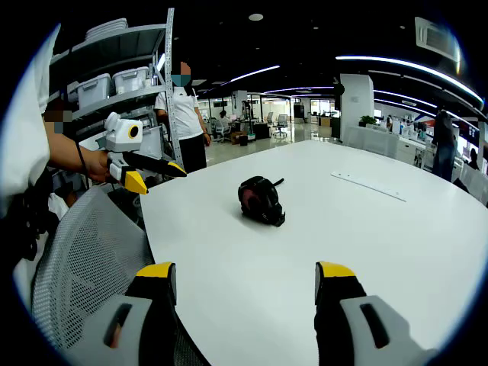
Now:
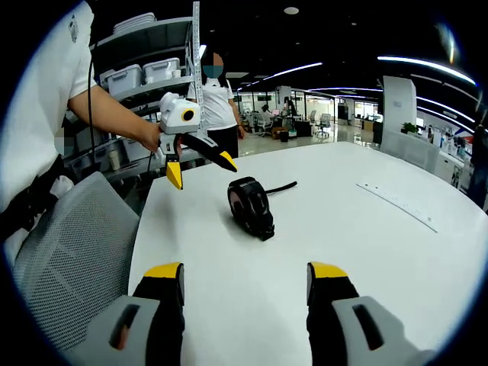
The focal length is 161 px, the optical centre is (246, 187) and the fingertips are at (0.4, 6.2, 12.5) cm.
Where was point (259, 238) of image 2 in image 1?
[274, 226]
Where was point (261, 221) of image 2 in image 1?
[276, 210]
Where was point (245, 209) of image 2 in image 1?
[262, 202]
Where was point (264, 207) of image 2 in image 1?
[275, 199]
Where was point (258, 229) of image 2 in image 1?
[273, 217]
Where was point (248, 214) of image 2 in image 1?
[264, 206]
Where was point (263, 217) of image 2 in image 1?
[275, 208]
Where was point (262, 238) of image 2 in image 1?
[277, 225]
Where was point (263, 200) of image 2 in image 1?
[275, 193]
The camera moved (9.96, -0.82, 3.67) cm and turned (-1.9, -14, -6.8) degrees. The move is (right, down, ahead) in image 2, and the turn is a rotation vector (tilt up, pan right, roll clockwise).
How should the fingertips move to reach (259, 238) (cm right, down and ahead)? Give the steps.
Match in image 1: (274, 226)
Lens distortion: small
Without the rotation = (274, 226) rotated by (1.9, 14, 6.8) degrees = (312, 229)
Disparity in x = 312 - 259 = 53 px
Pixels from centre = 312 - 246 = 66 px
Depth = (focal length · move right - pixels from centre · move ahead) / disparity = (161 · 9.96 - 66 · 3.67) / 53 = (1603.56 - 242.22) / 53 = 1361.34 / 53 = 25.7 cm
Right of the camera ≈ 2.1 cm
Down from the camera ≈ 8.3 cm
Offset = (right, down, depth) - fingertips = (2.1, 8.3, 25.7) - (0.4, 6.2, 12.5) = (1.7, 2.1, 13.2) cm
Would the fingertips close on that exact spot? no
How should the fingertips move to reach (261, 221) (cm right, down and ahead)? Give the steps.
Match in image 1: (276, 210)
Lens distortion: small
Without the rotation = (276, 210) rotated by (1.9, 14, 6.8) degrees = (316, 212)
Disparity in x = 316 - 261 = 55 px
Pixels from centre = 316 - 246 = 70 px
Depth = (focal length · move right - pixels from centre · move ahead) / disparity = (161 · 9.96 - 70 · 3.67) / 55 = (1603.56 - 256.9) / 55 = 1346.66 / 55 = 24.5 cm
Right of the camera = (x - centre x) · depth / focal length = (261 - 246) · 24.5 / 161 = 2.3 cm
Down from the camera = (y - centre y) · depth / focal length = (221 - 187) · 24.5 / 161 = 5.2 cm
Offset = (right, down, depth) - fingertips = (2.3, 5.2, 24.5) - (0.4, 6.2, 12.5) = (1.9, -1.0, 12.0) cm
Would the fingertips close on that exact spot? no
